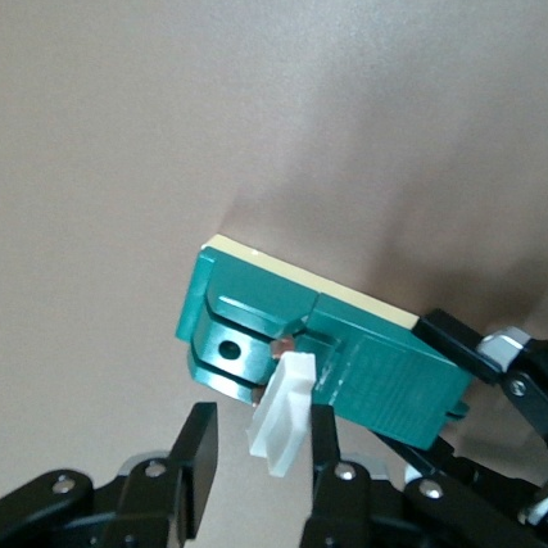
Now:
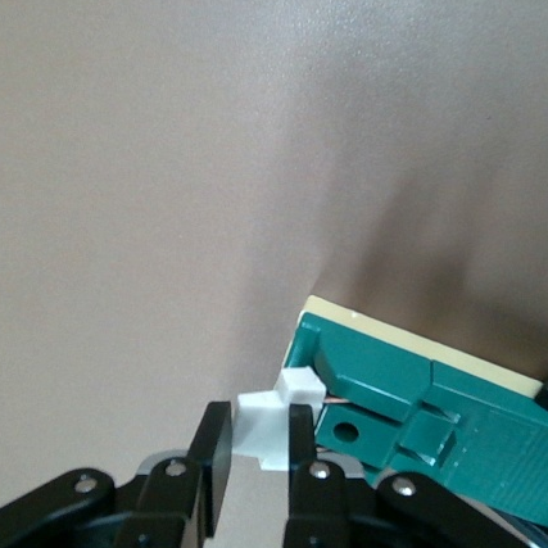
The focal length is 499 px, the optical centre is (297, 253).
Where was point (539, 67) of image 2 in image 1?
[415, 20]
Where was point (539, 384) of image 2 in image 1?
[417, 318]
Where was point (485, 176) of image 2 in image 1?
[371, 122]
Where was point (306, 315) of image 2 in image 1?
[207, 248]
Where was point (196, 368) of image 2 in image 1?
[115, 306]
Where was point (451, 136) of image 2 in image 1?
[339, 84]
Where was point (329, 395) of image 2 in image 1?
[215, 316]
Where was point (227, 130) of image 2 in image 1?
[138, 74]
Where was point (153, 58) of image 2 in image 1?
[69, 4]
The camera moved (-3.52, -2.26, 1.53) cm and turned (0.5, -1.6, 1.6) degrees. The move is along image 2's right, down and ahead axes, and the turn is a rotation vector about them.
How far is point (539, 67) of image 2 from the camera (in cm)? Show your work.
Match in image 1: (415, 20)
Lens distortion: small
With the camera's turn undone = (415, 20) rotated by (-0.5, 1.6, -1.6) degrees = (423, 20)
Parallax in x = 423 - 539 = -116 px
Pixels from centre = 423 - 297 = 126 px
Depth = (focal length * move right - pixels from centre * move ahead) / parallax = (499 * (-3.52) - 126 * 1.53) / (-116) = (-1756.48 - 192.78) / (-116) = -1949.26 / (-116) = 16.8 cm
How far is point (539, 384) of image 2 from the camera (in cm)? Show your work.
Match in image 1: (417, 318)
Lens distortion: small
With the camera's turn undone = (417, 318) rotated by (-0.5, 1.6, -1.6) degrees = (434, 319)
Parallax in x = 434 - 539 = -105 px
Pixels from centre = 434 - 297 = 137 px
Depth = (focal length * move right - pixels from centre * move ahead) / parallax = (499 * (-3.52) - 137 * 1.53) / (-105) = (-1756.48 - 209.61) / (-105) = -1966.09 / (-105) = 18.7 cm
